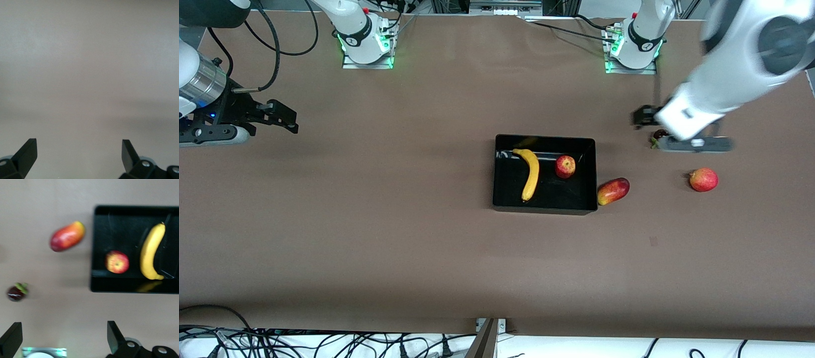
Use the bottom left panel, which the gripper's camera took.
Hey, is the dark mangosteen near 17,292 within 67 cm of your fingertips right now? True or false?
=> True.
